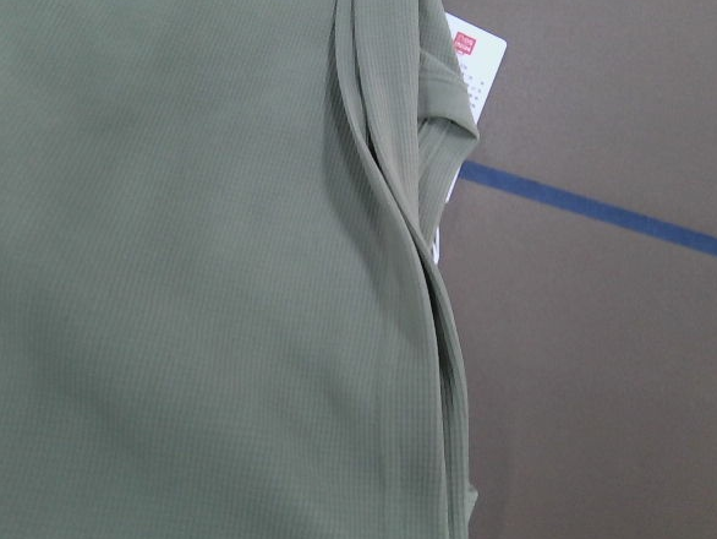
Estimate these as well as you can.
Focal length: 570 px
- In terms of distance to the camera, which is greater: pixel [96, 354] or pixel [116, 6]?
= pixel [116, 6]
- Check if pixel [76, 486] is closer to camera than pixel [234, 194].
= yes
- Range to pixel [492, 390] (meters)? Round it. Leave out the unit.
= 0.24
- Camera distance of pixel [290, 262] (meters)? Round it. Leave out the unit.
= 0.23
